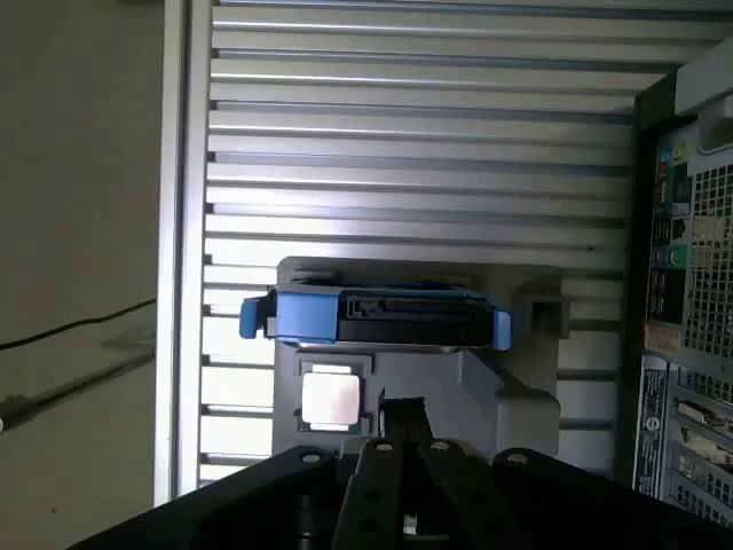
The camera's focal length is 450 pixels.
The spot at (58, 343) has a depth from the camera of 1174 millimeters.
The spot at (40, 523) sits 1197 millimeters from the camera.
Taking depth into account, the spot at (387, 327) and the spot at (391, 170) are 183 millimeters apart.
